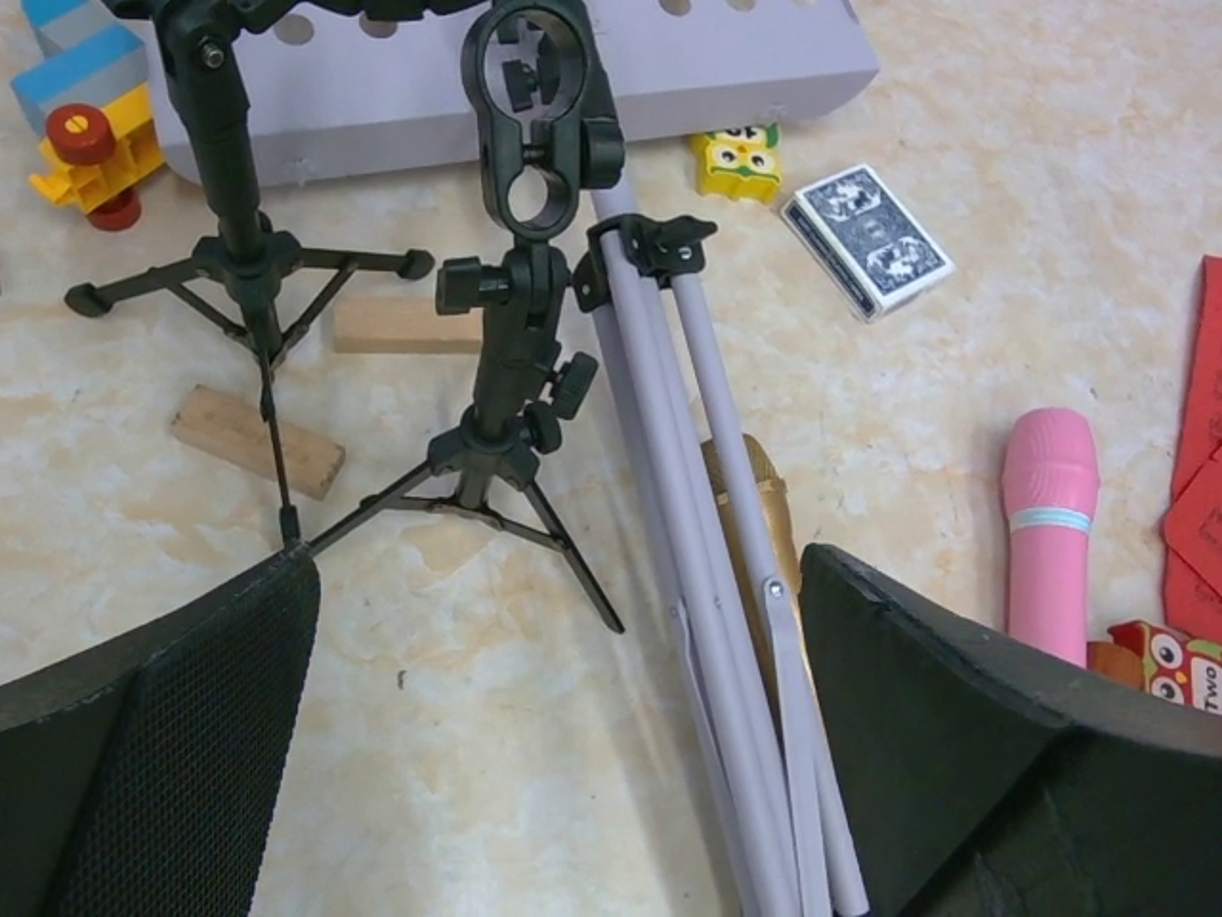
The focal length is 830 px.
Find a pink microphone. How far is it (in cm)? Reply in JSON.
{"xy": [1049, 476], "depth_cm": 42.0}
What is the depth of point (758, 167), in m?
0.497
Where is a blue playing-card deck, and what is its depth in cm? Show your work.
Position in the image: (852, 220)
Opposite edges: (824, 181), (911, 297)
Size in pixels = √((911 - 824)² + (297 - 181)²) = 145 px
Real size ≈ 8.9 cm
Distance = focal length × real size / size in pixels = 830 × 8.9 / 145 = 50.9 cm
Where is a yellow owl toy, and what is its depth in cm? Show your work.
Position in the image: (739, 170)
Opposite edges: (734, 128), (738, 199)
Size in pixels = √((738 - 734)² + (199 - 128)²) = 71 px
Real size ≈ 4.4 cm
Distance = focal length × real size / size in pixels = 830 × 4.4 / 71 = 51.4 cm
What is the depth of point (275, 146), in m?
0.401
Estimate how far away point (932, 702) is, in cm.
9.6
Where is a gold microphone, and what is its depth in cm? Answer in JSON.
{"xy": [774, 488], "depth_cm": 37.6}
